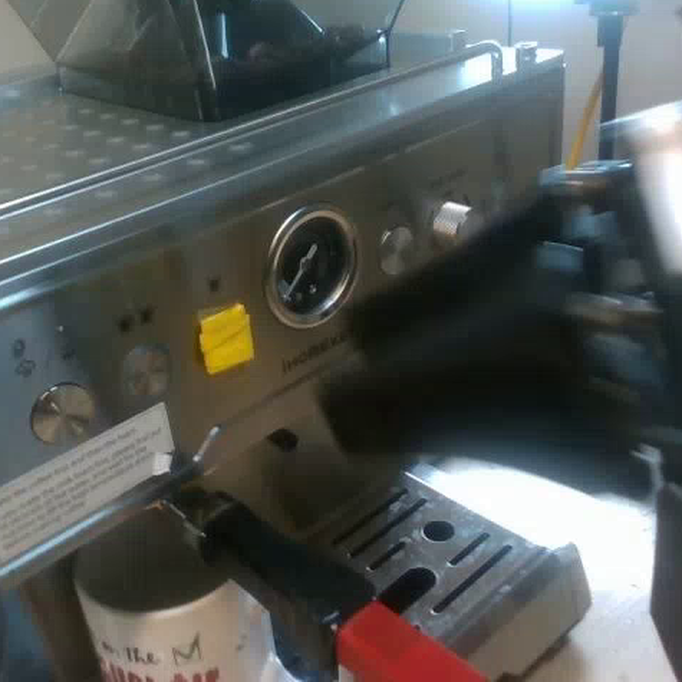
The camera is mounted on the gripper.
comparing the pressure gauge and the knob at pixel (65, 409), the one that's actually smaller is the knob.
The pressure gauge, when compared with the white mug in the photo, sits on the right.
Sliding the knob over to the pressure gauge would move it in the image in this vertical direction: up.
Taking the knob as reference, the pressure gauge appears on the right side in the photo.
